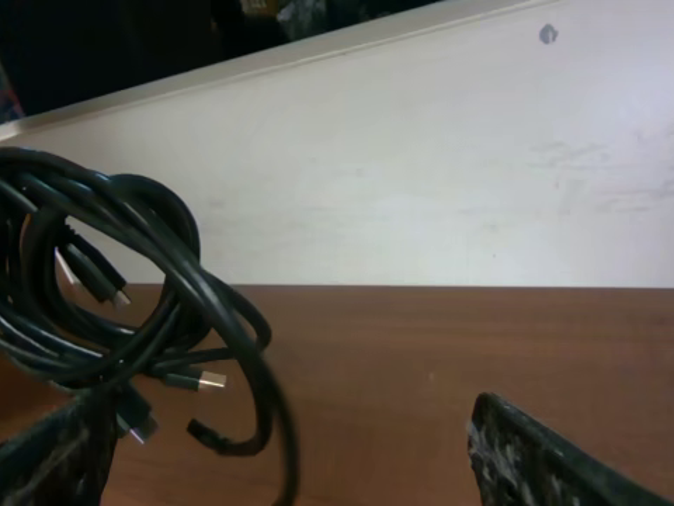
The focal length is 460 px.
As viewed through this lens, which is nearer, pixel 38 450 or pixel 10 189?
pixel 38 450

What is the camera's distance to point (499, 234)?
0.651 metres

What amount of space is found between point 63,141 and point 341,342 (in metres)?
0.670

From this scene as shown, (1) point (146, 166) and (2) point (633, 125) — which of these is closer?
(2) point (633, 125)

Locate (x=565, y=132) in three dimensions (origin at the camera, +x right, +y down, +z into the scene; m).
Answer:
(0.268, -0.142, 0.562)

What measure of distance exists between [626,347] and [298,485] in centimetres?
39.6

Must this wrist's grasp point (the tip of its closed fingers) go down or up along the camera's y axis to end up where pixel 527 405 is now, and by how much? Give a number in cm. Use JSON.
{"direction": "down", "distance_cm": 12.7}

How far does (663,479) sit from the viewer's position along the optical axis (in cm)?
40.7

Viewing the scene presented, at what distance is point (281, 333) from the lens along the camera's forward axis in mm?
705

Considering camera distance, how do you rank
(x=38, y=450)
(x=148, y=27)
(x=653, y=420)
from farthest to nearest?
(x=148, y=27) > (x=653, y=420) > (x=38, y=450)

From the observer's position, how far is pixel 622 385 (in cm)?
49.8

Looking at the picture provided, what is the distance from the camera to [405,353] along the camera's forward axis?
607mm

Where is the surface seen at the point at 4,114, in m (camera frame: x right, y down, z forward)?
(-0.713, -0.298, 0.910)

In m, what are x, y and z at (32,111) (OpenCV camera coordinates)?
(-0.668, -0.311, 0.937)

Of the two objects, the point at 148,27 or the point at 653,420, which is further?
the point at 148,27

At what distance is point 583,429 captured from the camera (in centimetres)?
46.2

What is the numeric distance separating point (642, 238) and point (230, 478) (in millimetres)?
567

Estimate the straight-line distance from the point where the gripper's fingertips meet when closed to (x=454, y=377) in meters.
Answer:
0.497

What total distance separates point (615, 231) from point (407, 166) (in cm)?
27.1

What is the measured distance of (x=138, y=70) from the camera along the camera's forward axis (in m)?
0.797

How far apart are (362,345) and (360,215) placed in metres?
0.198

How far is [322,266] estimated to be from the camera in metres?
0.784

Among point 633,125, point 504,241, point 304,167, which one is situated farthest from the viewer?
point 304,167

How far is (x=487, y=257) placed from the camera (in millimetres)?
675

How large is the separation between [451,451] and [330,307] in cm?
32.1

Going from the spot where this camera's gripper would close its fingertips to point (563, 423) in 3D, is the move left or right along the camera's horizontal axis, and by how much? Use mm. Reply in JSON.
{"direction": "right", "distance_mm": 232}

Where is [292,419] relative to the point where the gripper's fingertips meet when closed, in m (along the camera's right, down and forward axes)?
(-0.045, 0.164, 0.447)
